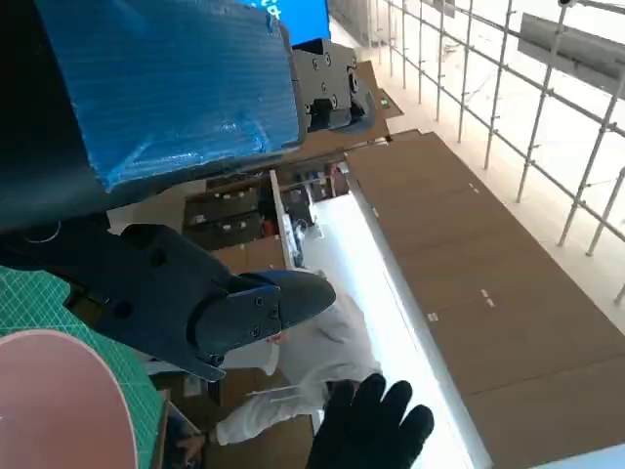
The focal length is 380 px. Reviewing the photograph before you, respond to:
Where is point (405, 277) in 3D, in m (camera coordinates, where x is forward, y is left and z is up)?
(2.382, -0.587, -0.256)

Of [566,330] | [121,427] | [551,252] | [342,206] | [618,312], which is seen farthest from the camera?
[342,206]

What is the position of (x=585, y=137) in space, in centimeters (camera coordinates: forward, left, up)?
(265.0, -191.8, 69.6)

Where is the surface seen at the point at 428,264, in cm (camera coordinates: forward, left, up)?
(242.6, -74.1, -17.4)

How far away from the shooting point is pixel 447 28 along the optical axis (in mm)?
4031

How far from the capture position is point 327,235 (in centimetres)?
328.7

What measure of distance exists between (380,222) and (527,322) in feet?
3.872

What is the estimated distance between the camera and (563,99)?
2758 millimetres

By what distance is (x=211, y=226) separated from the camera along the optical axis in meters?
3.208

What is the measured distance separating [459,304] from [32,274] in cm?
213.0

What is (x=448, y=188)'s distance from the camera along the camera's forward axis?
2948 millimetres

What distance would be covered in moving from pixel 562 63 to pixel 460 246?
1.602 meters

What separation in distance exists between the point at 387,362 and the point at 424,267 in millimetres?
635

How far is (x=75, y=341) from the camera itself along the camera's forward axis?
0.890ft

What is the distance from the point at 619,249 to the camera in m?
2.549

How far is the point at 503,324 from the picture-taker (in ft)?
6.574

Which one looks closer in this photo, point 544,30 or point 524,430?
point 524,430

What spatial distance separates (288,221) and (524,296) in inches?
71.07

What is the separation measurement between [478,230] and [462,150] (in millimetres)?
1432

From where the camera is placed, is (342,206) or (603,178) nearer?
(603,178)

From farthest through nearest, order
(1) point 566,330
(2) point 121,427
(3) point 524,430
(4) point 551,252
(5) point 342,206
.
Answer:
(5) point 342,206, (4) point 551,252, (1) point 566,330, (3) point 524,430, (2) point 121,427

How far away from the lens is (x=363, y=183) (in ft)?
10.621

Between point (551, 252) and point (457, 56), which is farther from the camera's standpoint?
point (457, 56)
